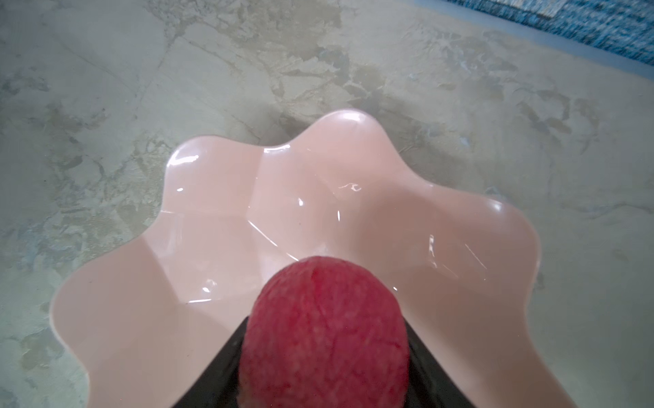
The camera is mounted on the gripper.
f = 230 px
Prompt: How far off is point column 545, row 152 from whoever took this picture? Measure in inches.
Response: 7.1 inches

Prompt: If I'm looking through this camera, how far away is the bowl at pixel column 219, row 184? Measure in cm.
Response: 14.5 centimetres

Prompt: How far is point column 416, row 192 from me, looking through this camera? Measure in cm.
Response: 13.2 centimetres

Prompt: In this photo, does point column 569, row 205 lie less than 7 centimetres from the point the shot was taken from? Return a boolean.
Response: false

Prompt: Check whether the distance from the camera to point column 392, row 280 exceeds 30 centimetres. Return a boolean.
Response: false

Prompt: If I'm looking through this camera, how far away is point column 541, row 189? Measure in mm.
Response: 175 millimetres

